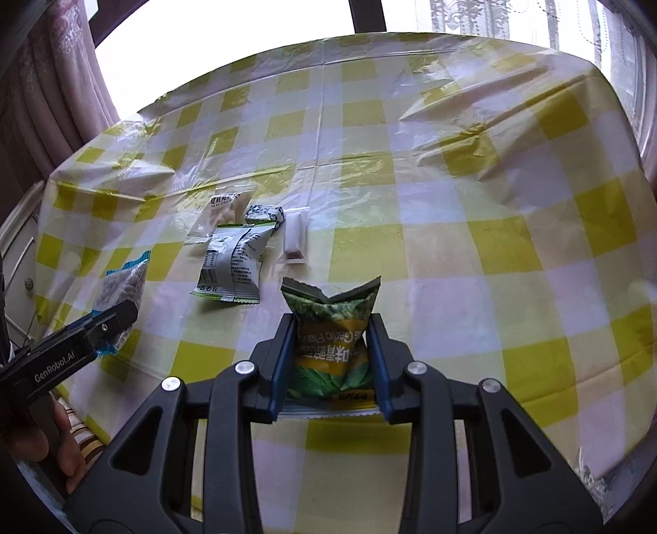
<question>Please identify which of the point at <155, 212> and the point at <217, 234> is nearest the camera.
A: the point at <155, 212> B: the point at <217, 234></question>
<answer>B</answer>
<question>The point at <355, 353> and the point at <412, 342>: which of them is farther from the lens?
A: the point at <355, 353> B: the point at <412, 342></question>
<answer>B</answer>
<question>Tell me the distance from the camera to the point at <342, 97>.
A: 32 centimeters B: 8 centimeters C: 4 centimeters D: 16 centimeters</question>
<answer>A</answer>
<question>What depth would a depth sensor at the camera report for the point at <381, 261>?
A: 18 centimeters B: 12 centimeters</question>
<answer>A</answer>
